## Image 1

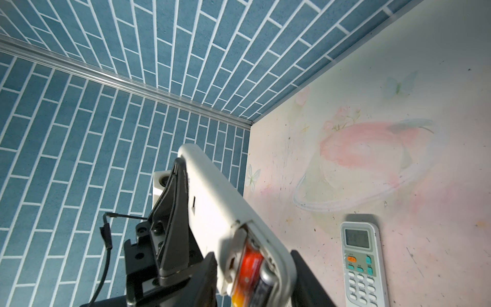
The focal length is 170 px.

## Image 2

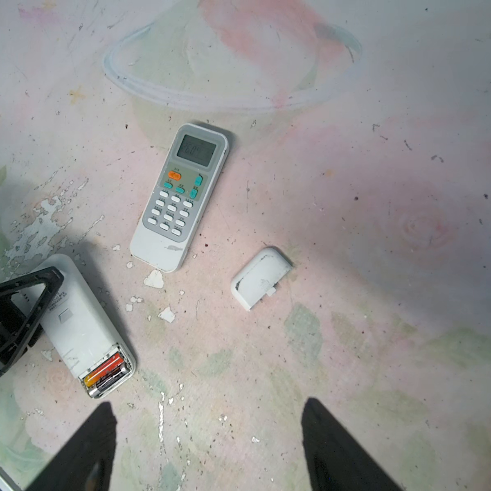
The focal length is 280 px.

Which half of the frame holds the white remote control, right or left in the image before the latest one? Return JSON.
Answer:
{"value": "right"}
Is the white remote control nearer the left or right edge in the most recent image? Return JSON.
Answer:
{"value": "left"}
